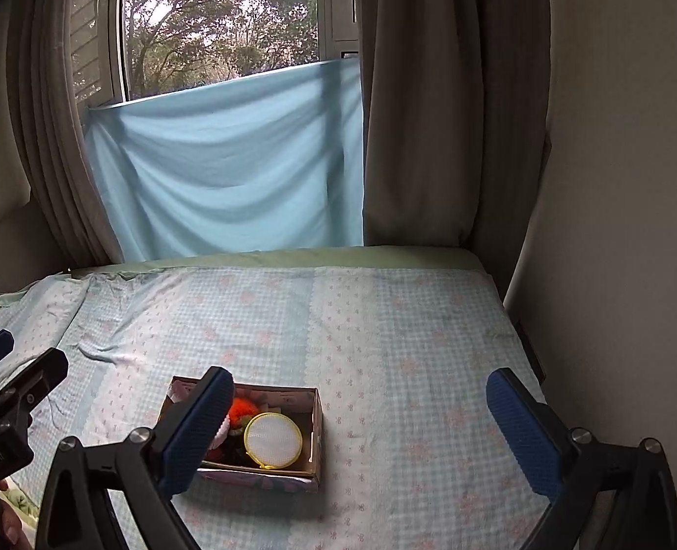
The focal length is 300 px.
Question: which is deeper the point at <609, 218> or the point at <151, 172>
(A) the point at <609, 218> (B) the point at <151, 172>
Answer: (B) the point at <151, 172>

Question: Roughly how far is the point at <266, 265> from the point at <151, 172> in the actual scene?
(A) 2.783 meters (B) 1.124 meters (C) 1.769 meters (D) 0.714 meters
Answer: (D) 0.714 meters

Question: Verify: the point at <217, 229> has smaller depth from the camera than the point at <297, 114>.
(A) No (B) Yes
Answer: (A) No

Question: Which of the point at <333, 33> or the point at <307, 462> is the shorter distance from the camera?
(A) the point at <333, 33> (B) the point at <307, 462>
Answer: (B) the point at <307, 462>

